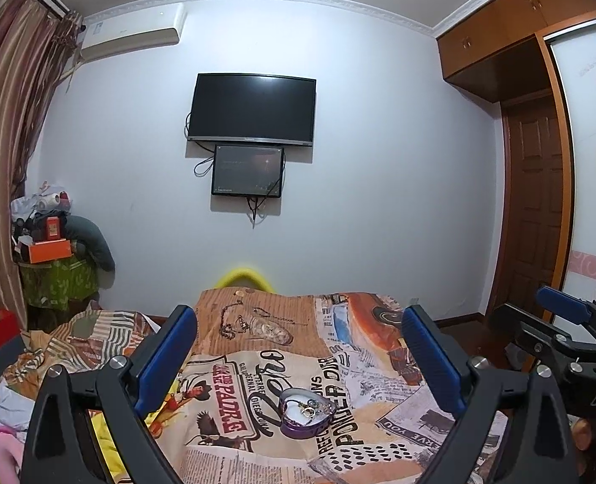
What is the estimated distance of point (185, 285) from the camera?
1.527 meters

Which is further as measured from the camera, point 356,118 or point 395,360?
point 356,118

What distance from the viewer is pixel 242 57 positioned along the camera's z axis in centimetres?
134.5

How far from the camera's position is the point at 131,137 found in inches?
51.92

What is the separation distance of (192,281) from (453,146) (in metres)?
2.129

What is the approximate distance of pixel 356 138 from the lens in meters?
1.550

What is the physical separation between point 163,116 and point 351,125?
47.58 inches

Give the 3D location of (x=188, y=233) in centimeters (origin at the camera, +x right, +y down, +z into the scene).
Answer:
(-66.7, -5.2, 148.2)

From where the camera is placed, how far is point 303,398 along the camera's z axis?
16.40 inches

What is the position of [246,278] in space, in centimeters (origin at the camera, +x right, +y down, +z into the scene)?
(-30.9, 22.0, 154.3)

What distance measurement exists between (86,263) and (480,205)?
2.985 meters

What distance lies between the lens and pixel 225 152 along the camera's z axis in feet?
4.502

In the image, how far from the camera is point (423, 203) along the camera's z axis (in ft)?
5.577

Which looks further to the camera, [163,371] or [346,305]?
[346,305]

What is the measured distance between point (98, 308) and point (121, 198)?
75.0 centimetres

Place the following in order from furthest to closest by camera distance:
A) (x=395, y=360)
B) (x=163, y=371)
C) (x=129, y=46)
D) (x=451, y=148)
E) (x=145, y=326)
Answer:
(x=451, y=148)
(x=129, y=46)
(x=145, y=326)
(x=395, y=360)
(x=163, y=371)

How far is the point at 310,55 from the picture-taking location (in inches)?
55.39
